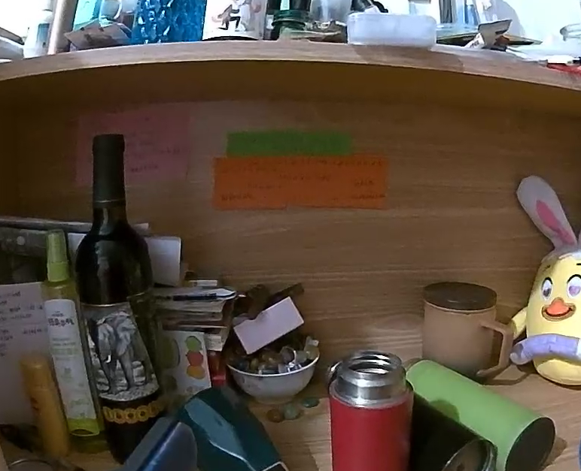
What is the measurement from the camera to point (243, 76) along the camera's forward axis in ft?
1.276

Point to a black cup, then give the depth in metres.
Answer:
[453,452], 0.301 metres

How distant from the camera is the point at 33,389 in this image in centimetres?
38.5

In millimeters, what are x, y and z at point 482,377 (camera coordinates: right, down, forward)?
(225, 169, 498)

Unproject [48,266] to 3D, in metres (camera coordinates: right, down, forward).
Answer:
(-0.226, 0.021, 0.386)

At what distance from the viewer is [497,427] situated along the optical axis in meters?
0.333

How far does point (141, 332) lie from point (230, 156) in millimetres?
249

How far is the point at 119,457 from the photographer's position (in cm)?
38.5

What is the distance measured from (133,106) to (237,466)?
41.3cm

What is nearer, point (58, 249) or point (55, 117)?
point (58, 249)

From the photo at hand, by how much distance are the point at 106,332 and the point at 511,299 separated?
1.703 ft

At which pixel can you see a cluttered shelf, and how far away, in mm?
[312,64], 333 mm

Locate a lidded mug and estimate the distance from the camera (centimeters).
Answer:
(459, 326), 49.3 centimeters

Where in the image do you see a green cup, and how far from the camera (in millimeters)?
[482,420], 349 millimeters

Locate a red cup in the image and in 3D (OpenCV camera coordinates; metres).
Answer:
[372, 444], at (0.053, 0.146, 0.296)

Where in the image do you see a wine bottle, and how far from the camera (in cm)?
(115,316), 35.9 cm

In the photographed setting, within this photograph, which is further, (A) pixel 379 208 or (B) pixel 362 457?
(A) pixel 379 208

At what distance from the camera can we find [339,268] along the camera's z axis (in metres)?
0.572

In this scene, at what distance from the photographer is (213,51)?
0.316 meters

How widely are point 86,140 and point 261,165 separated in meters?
0.224

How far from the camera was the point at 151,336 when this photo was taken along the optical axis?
38.7 cm

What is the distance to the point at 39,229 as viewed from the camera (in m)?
0.395
